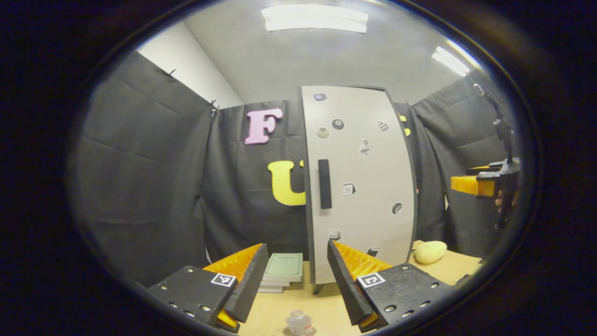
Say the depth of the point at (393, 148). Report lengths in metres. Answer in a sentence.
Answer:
The depth is 0.448 meters.
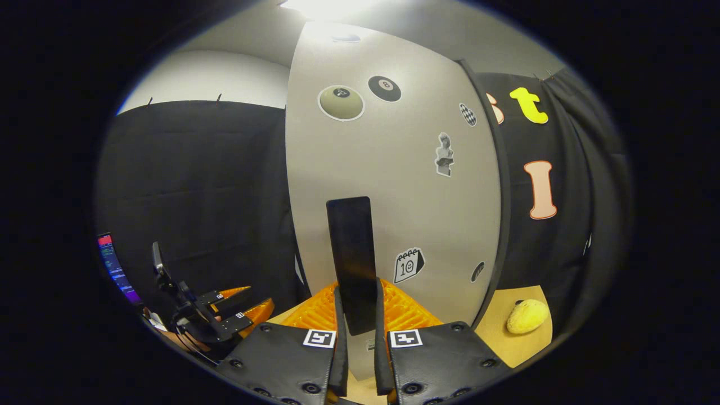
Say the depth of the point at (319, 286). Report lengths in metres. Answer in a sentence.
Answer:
The depth is 0.119 meters.
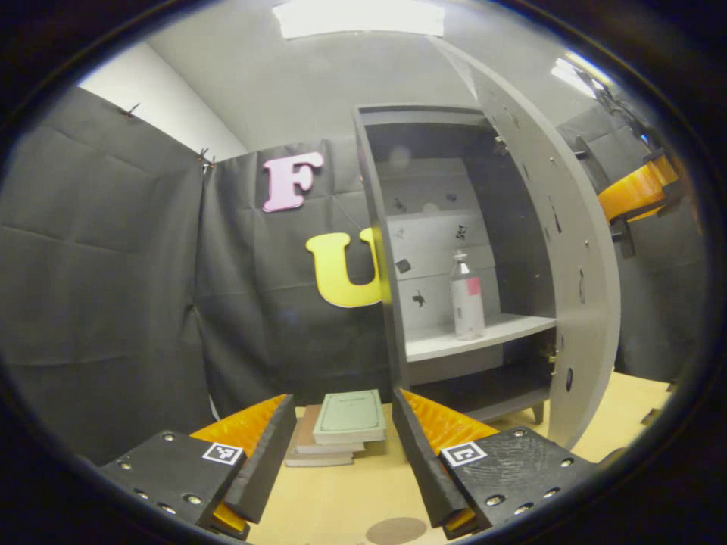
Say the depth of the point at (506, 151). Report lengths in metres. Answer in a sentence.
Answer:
The depth is 0.480 meters.
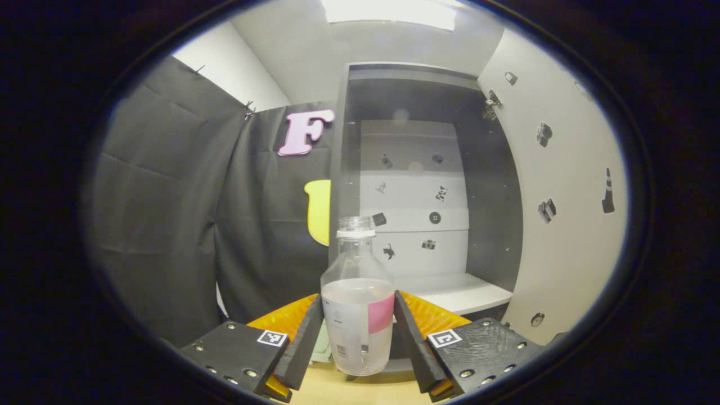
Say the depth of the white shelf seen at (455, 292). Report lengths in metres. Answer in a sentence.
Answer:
The depth is 0.350 meters.
